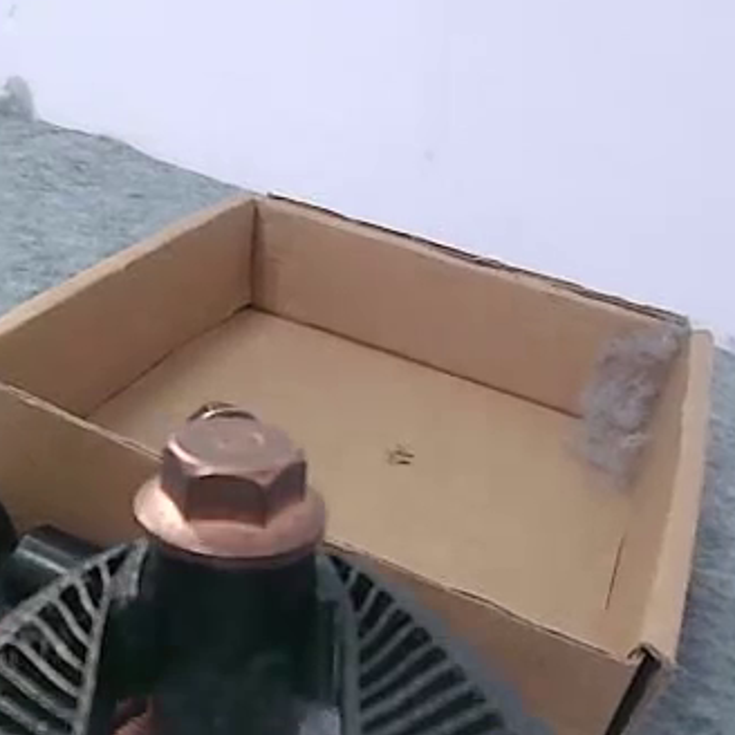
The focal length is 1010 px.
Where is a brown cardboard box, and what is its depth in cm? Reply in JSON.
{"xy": [429, 370], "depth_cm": 33.3}
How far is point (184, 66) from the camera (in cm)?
46.5
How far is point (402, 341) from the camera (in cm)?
33.4
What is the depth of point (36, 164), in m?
0.448
